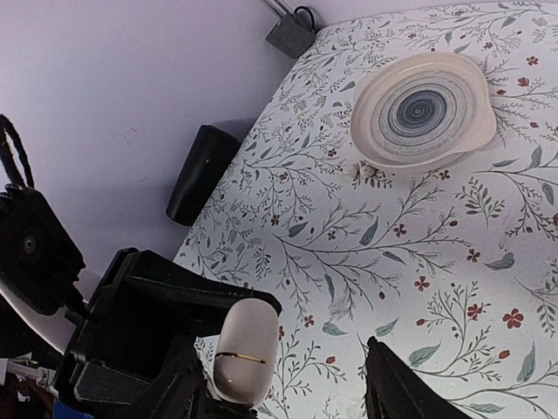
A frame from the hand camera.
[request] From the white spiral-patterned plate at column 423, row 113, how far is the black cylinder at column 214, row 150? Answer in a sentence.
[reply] distance from the white spiral-patterned plate at column 423, row 113 to the black cylinder at column 214, row 150 is roughly 0.406 metres
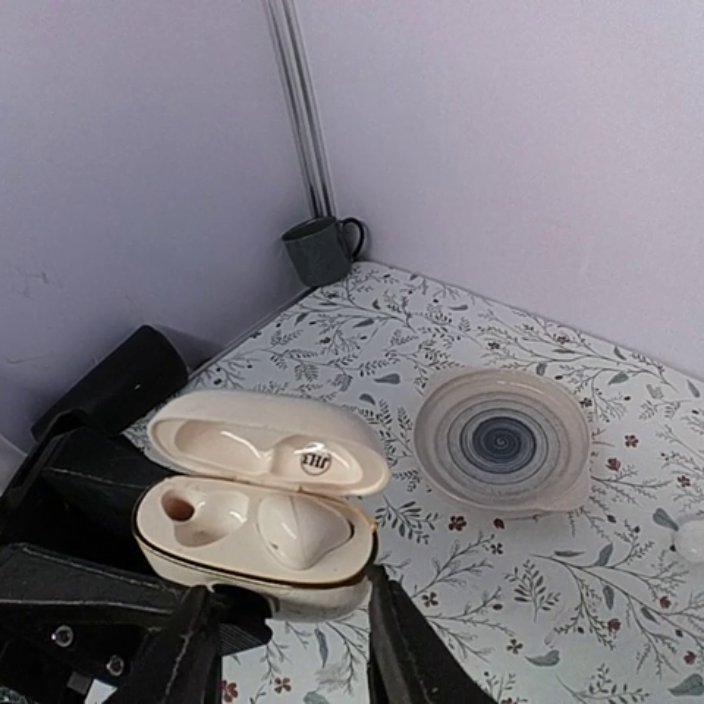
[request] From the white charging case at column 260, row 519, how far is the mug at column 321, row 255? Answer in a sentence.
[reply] distance from the white charging case at column 260, row 519 to the mug at column 321, row 255 is roughly 0.690 metres
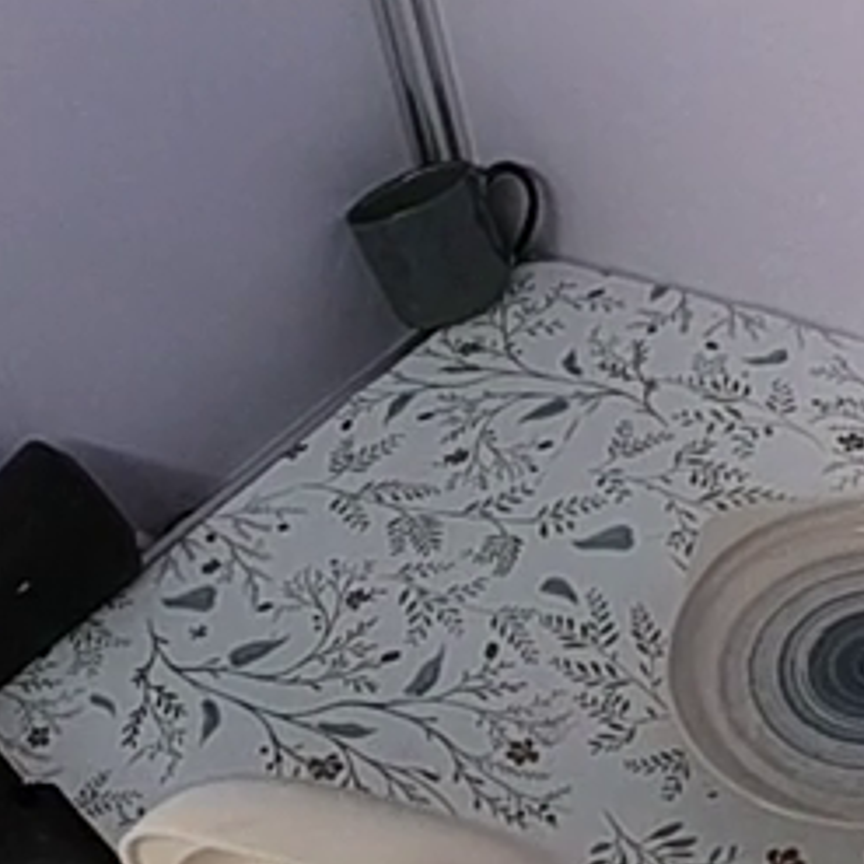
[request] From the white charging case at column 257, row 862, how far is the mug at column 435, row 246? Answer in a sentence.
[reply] distance from the white charging case at column 257, row 862 to the mug at column 435, row 246 is roughly 0.682 metres
